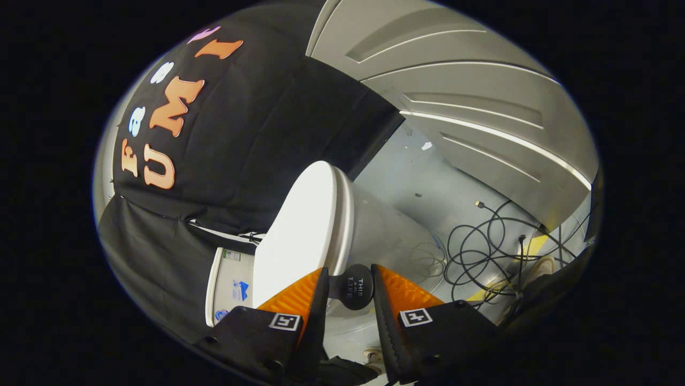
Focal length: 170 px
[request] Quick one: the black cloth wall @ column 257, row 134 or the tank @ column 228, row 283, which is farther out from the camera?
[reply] The black cloth wall
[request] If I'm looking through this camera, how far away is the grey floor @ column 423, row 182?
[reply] 570 mm
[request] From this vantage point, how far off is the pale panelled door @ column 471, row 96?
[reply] 115 mm
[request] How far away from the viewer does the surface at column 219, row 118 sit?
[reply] 630 mm
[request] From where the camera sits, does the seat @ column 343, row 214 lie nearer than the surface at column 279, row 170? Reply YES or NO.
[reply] YES
